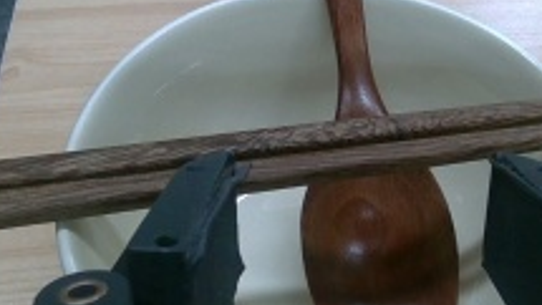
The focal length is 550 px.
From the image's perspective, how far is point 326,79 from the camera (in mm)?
167

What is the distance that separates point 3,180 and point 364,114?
87 mm

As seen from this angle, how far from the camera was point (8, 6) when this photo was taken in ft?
3.875

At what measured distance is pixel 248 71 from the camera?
0.160m

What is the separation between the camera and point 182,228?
74mm

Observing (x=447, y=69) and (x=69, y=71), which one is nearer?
(x=447, y=69)

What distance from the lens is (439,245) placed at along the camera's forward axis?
144mm

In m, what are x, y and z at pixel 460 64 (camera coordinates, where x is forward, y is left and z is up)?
(0.151, -0.053, 0.025)

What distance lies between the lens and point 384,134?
112 millimetres

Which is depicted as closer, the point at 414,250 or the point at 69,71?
the point at 414,250

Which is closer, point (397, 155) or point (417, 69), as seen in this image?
point (397, 155)

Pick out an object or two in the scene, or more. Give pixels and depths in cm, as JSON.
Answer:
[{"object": "wooden spoon", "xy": [381, 265], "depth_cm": 14.3}, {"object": "cream bowl", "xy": [187, 76], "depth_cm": 14.9}]

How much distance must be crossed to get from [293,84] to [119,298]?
0.111m

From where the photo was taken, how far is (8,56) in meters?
0.234

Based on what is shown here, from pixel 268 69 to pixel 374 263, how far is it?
64mm

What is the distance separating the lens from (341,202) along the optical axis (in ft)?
0.482

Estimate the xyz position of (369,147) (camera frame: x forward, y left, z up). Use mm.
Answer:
(112, -21, 1)

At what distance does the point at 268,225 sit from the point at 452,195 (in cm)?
5.7
